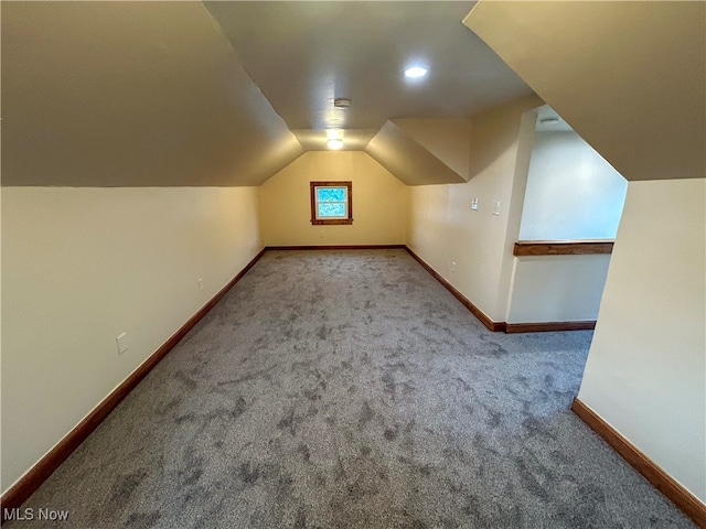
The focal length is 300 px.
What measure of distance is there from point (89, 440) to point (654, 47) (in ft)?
9.28

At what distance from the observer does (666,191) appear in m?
1.31

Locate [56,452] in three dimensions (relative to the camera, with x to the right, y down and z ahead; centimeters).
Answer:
(-139, 88, 141)

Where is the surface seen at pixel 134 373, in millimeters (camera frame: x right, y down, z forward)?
(-1453, 721, 1995)

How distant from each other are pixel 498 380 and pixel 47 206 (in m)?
2.73

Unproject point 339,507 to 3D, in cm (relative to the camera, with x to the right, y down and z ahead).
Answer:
(-6, 100, 124)

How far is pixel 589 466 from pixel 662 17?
1761 mm

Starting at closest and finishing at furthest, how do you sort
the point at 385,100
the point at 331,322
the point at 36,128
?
1. the point at 36,128
2. the point at 385,100
3. the point at 331,322

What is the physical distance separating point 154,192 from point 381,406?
225 cm

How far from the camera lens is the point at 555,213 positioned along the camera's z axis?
9.39 ft

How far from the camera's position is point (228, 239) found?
13.2ft

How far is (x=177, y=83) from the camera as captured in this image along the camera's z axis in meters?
1.42

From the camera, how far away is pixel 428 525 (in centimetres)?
118

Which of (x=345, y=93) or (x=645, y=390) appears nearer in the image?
(x=645, y=390)

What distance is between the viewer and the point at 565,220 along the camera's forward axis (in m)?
2.90

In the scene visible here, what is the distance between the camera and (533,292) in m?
2.64

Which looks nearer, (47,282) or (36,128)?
(36,128)

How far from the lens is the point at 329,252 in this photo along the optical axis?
5.95 meters

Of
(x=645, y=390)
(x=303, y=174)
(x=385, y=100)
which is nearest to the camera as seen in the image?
(x=645, y=390)

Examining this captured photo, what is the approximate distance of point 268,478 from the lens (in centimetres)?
136

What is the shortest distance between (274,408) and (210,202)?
251cm

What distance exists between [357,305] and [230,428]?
1919mm
